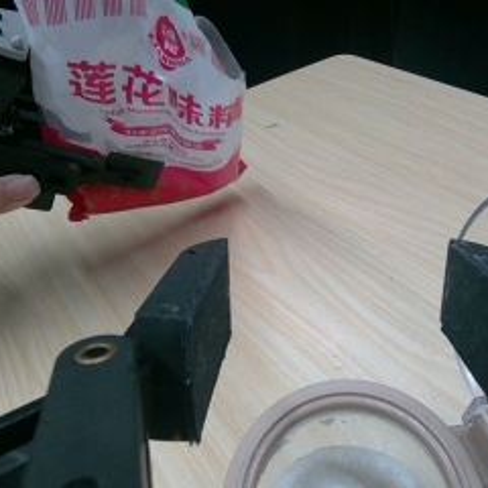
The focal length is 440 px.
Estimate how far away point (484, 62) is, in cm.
143.8
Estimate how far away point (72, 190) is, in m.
0.282
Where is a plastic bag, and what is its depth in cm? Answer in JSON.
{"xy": [137, 76], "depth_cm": 26.0}
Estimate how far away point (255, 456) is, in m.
0.143
